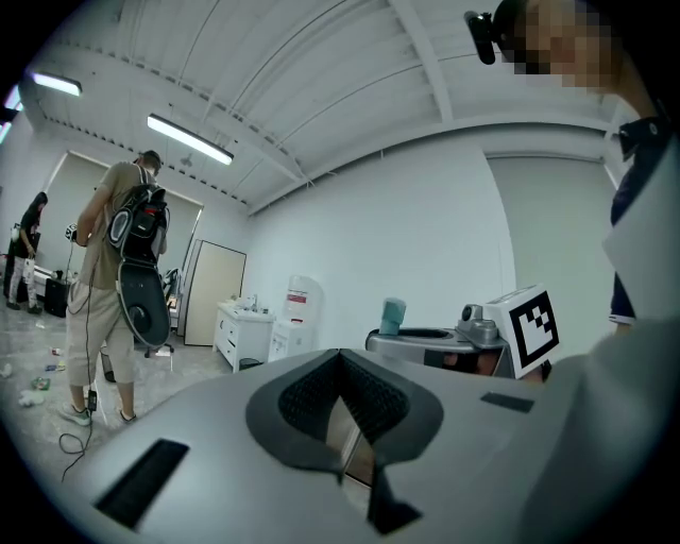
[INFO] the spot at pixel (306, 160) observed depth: 6.8 feet
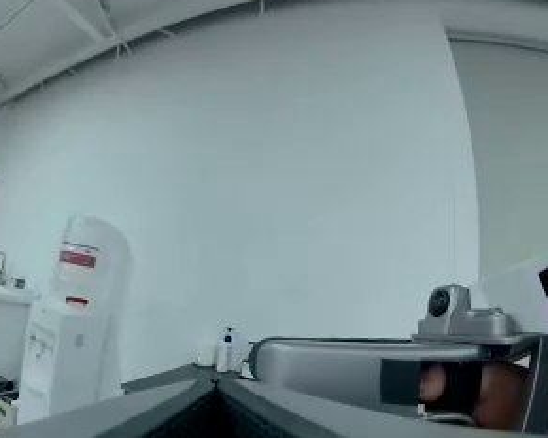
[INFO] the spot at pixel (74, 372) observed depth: 3.4 feet
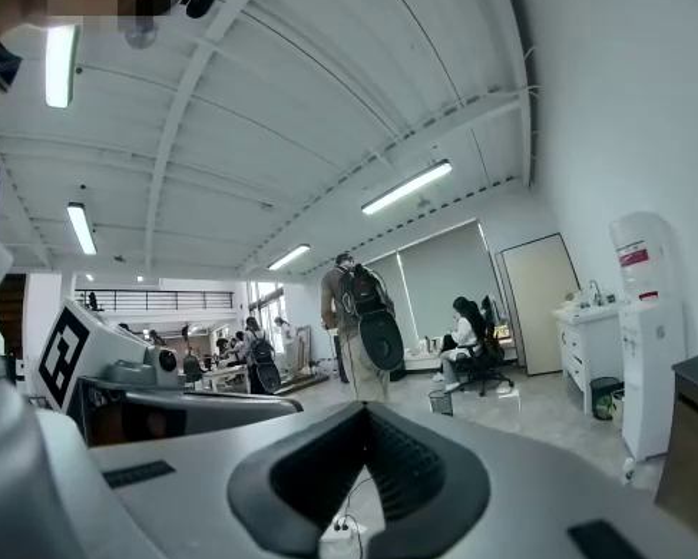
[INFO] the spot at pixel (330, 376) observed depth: 17.1 feet
